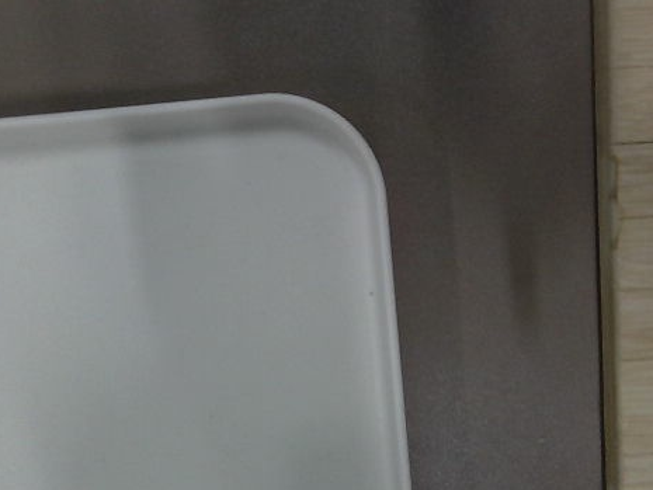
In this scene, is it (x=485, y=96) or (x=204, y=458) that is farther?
(x=204, y=458)

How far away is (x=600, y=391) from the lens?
0.216 meters

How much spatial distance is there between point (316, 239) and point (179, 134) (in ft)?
0.188

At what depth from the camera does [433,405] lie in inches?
8.79

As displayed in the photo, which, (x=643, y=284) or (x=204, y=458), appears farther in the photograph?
(x=204, y=458)

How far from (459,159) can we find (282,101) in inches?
2.40

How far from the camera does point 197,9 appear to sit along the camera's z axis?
0.213 m

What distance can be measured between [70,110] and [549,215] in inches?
6.40

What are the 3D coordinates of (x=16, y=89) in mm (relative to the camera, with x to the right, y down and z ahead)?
(-103, -52, 222)

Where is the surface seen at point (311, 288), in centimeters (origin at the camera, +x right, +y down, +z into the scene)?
(-0.5, 1.5, 22.0)

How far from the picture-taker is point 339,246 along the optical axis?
0.713ft

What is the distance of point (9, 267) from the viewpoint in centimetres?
22.9

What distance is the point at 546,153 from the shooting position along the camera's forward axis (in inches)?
8.19

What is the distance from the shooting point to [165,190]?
220 mm

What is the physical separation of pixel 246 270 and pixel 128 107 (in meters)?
0.066

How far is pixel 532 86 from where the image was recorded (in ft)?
0.675

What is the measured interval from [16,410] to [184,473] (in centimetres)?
6.2

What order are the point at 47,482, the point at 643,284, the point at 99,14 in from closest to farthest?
the point at 643,284, the point at 99,14, the point at 47,482

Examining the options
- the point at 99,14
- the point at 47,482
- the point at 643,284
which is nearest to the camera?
the point at 643,284

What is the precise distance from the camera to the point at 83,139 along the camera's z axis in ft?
0.726

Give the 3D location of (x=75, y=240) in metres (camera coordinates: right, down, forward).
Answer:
(-0.084, -0.002, 0.225)

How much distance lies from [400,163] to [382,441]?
9.5cm

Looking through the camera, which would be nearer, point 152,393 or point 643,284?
point 643,284
